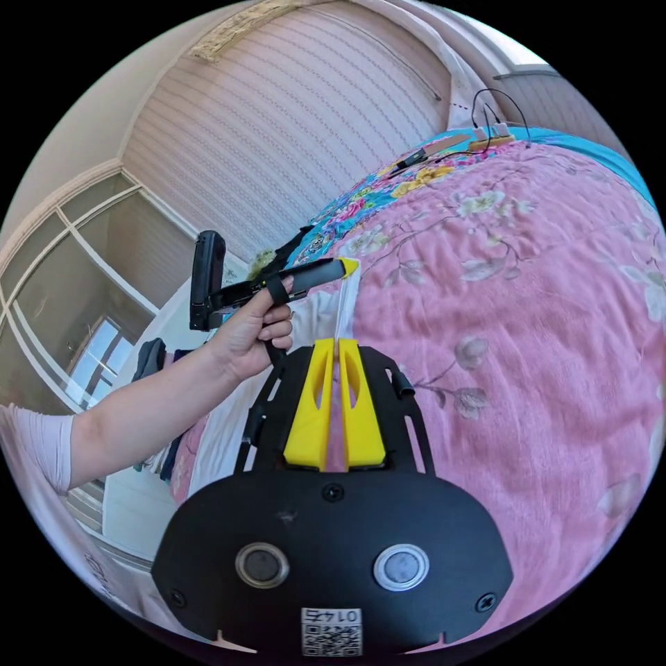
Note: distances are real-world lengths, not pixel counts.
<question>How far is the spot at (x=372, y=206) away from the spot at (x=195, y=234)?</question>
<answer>175 cm</answer>
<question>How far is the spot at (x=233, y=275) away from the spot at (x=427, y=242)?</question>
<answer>166 cm</answer>
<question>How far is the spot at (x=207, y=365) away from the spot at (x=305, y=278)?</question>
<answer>14 cm</answer>
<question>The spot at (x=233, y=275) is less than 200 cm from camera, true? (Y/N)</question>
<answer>Y</answer>
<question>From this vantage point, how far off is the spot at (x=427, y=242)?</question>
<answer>22 cm</answer>
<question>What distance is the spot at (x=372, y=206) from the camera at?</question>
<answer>51 cm</answer>
